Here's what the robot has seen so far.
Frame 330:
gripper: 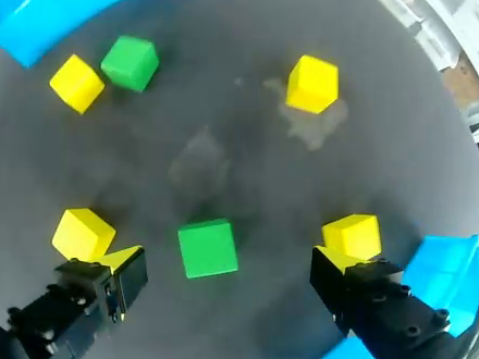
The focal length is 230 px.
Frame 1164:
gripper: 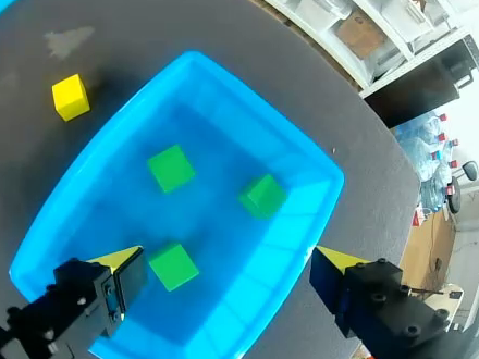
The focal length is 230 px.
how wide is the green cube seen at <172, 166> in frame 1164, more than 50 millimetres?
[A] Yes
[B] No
[B]

